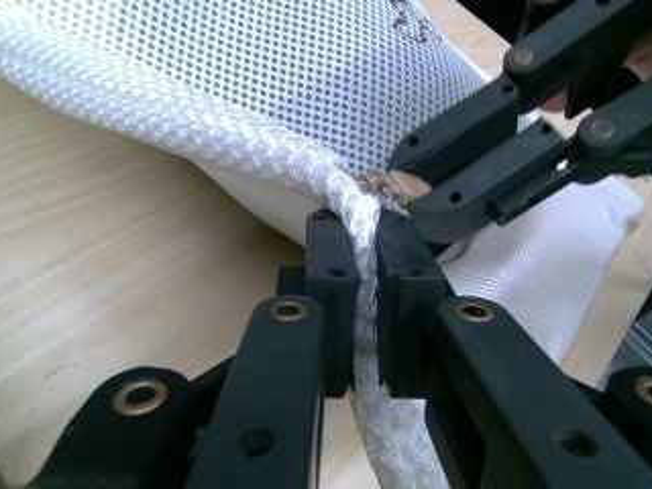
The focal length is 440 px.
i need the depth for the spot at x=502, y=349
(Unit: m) 0.064 m
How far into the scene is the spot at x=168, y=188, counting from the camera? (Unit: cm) 23.8 cm
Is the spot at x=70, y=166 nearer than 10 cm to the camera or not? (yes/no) No
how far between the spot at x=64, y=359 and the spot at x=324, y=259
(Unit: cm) 14.8 cm
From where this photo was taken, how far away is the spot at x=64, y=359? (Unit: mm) 179 mm
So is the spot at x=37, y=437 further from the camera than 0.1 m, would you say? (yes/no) Yes
